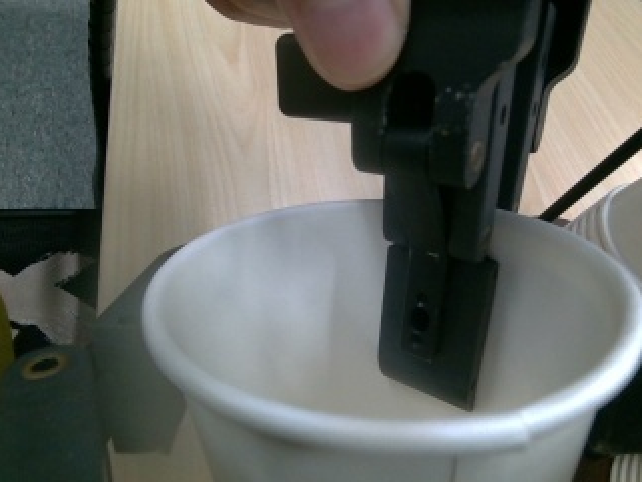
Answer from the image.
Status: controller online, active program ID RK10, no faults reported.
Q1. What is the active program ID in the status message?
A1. RK10

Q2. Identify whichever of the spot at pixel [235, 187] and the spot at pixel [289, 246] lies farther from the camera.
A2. spot at pixel [235, 187]

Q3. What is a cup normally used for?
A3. It is normally used for holding drinks.

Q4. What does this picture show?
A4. A hand holds a black mechanical gripper with its tip inside a white cup, above a light wood surface.

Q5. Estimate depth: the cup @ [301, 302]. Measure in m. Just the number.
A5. 0.099

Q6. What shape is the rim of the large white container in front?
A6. Round

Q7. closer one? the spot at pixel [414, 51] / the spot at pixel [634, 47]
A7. spot at pixel [414, 51]

